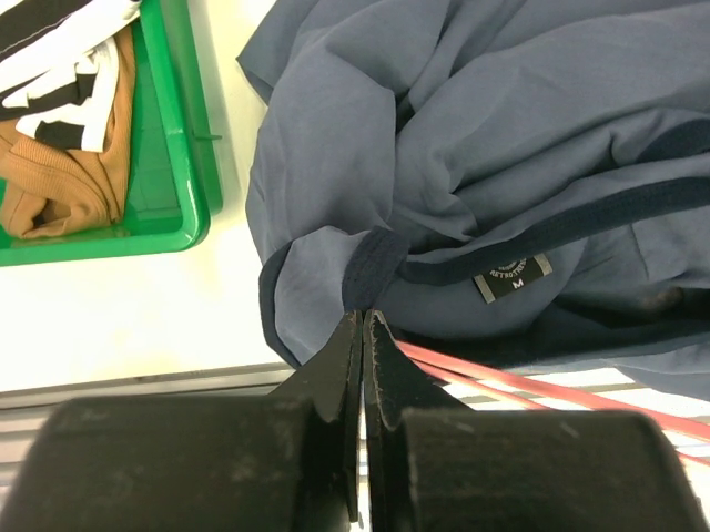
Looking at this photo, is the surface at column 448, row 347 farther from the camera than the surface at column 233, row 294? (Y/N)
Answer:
N.
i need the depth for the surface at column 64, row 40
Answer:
25.3 centimetres.
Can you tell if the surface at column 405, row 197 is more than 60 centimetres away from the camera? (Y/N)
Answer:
N.
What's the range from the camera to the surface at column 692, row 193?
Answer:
18.1 centimetres.
